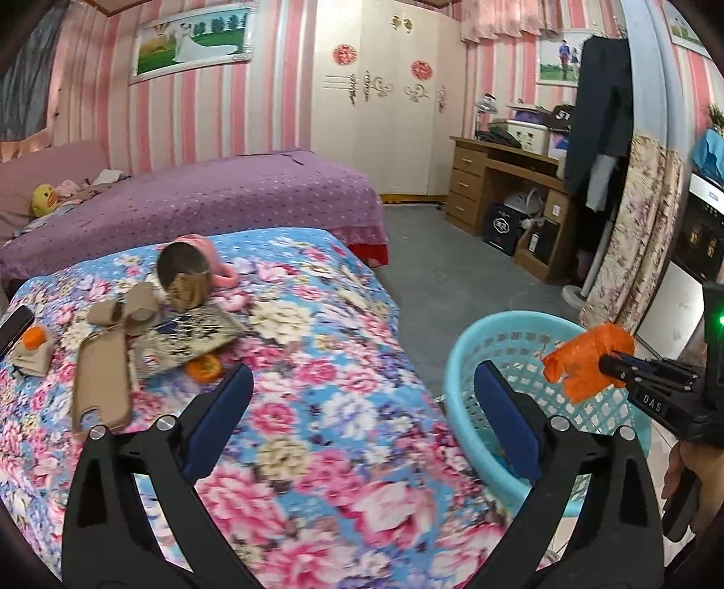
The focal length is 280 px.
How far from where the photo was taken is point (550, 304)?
4.151ft

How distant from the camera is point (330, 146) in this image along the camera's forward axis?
217.0 centimetres

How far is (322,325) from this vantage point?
270 mm

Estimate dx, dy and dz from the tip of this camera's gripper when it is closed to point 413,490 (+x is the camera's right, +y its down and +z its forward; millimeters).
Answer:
(33, 94, 12)

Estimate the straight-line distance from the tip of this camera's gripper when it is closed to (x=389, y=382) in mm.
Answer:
103

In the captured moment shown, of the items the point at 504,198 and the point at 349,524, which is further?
the point at 504,198

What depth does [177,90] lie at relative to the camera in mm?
1789

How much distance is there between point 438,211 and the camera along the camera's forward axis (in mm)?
2542

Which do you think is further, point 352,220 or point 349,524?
point 352,220

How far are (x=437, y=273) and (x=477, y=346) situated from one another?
1233 mm

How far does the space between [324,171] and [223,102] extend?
2.024 meters

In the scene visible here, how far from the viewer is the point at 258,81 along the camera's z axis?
2091mm

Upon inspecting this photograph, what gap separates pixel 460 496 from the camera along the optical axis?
0.137 meters

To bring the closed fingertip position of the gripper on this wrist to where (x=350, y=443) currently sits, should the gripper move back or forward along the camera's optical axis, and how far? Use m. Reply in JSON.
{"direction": "forward", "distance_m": 0.040}

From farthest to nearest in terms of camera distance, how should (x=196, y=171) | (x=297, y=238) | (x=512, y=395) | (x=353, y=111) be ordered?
1. (x=353, y=111)
2. (x=196, y=171)
3. (x=297, y=238)
4. (x=512, y=395)

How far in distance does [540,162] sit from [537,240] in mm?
523

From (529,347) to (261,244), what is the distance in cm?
41.2

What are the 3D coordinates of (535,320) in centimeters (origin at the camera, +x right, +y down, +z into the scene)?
(21.7, 4.0, 30.2)

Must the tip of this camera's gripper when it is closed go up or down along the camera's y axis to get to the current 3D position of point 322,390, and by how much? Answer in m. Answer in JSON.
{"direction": "down", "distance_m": 0.046}

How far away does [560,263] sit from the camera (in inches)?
55.85

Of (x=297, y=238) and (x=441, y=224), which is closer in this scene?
(x=297, y=238)

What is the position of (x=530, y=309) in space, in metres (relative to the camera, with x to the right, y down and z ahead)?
(0.844, 0.106, 1.216)

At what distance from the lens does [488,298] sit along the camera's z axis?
128.7 centimetres

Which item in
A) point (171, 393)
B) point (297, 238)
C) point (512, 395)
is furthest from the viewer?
point (297, 238)

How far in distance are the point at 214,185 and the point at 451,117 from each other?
2450mm

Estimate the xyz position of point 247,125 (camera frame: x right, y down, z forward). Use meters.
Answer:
(-1.148, -1.640, 2.311)

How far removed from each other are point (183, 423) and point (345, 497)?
0.125m
